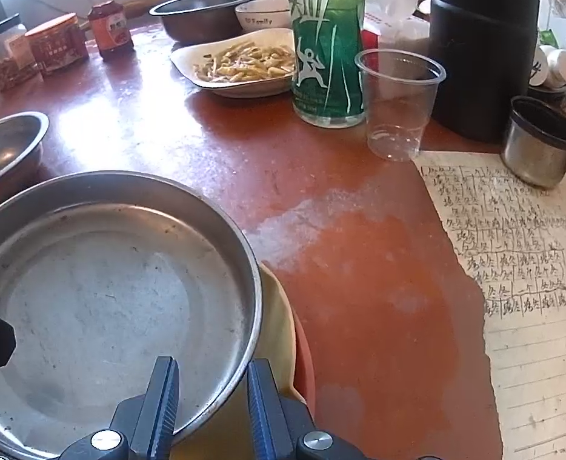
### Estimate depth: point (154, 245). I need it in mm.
165

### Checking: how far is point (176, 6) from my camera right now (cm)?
54.8

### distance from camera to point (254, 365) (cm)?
11.3

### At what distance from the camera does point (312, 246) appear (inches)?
8.9

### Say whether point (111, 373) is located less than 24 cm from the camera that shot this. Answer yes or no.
Yes.

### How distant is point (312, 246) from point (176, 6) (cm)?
54.7

